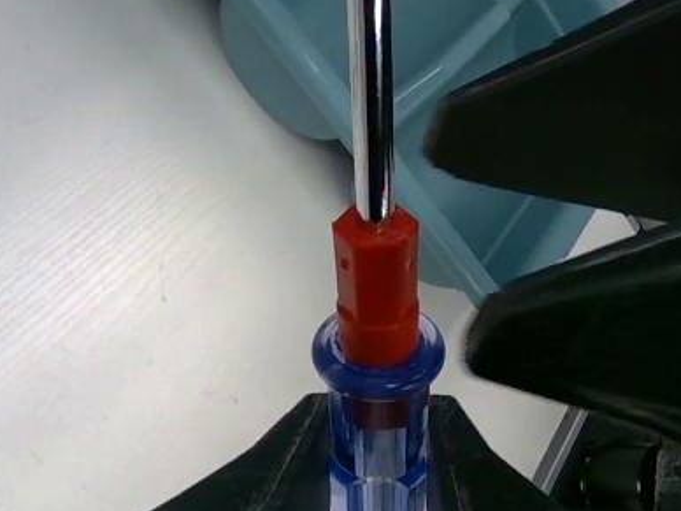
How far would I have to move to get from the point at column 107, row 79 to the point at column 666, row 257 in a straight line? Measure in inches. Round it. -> 15 in or so.
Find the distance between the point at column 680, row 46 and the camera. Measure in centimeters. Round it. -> Close to 11 cm.
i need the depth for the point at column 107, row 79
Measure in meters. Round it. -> 0.40 m.
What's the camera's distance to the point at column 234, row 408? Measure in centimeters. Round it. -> 39 cm from the camera.
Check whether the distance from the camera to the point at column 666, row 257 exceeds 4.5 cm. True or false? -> true
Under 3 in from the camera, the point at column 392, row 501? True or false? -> false
